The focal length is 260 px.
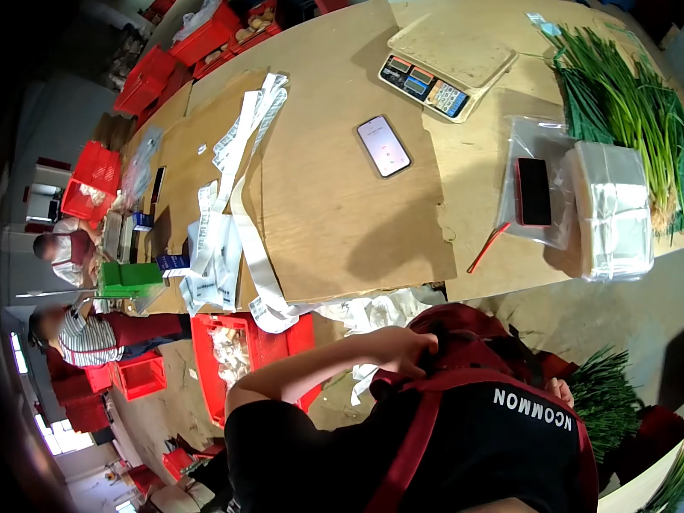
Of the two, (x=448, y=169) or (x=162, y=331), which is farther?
(x=162, y=331)

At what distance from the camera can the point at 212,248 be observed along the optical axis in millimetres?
779

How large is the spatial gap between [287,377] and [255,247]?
17.18 inches

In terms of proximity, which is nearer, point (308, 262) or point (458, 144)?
point (458, 144)

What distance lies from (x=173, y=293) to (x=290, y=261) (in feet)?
1.955

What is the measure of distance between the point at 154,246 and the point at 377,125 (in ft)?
3.375

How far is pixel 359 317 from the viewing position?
47.61 inches

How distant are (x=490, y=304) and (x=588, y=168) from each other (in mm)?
1097

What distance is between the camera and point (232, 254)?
2.424 ft

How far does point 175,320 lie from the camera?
1386 millimetres

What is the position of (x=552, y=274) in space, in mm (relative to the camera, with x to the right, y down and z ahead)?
(475, 43, 459)

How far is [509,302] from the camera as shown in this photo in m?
1.216

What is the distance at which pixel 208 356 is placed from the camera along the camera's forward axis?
1183mm

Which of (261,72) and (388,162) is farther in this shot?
(261,72)

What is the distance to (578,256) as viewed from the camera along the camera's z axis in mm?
436

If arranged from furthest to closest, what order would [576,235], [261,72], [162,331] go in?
[162,331], [261,72], [576,235]

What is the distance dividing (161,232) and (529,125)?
1337 mm

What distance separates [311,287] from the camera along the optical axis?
0.663 metres

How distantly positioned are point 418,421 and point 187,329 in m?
1.647

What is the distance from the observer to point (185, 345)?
84.07 inches

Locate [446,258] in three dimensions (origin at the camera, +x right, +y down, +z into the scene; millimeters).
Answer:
(227, 4, 543)

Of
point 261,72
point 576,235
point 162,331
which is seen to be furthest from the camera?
point 162,331

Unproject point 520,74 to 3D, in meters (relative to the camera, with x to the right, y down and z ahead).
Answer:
(0.459, -0.512, 0.465)
